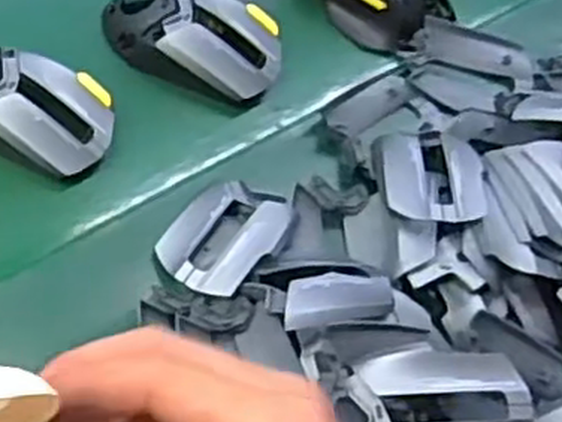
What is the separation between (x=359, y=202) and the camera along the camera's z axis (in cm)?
54.8

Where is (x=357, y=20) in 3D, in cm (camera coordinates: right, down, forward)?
(4.9, -13.0, 63.1)

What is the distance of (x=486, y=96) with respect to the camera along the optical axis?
0.624m

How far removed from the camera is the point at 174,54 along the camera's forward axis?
1.837 ft

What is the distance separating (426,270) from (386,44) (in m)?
0.175

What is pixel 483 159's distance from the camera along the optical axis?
56.6 cm

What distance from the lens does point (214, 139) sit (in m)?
0.597

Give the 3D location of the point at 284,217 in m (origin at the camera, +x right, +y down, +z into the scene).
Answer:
(-0.001, 0.003, 0.523)

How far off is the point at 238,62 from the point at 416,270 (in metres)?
0.163

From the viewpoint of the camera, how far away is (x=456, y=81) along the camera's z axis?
62.6 centimetres

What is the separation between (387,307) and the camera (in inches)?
19.98

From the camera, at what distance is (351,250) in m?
0.548

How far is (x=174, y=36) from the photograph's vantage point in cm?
56.0

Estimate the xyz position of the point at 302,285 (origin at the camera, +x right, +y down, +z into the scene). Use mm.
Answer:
(8, 38, 494)

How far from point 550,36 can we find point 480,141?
13.0 centimetres
